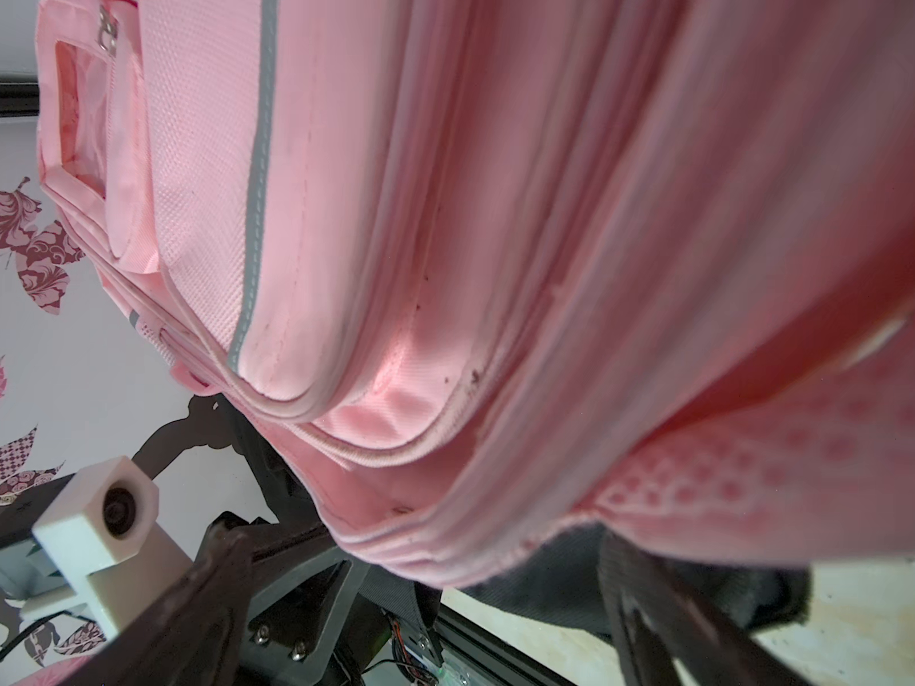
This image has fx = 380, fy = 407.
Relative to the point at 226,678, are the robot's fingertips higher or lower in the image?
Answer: higher
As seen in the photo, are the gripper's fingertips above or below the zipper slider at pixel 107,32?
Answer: below
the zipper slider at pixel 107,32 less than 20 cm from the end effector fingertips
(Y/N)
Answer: N
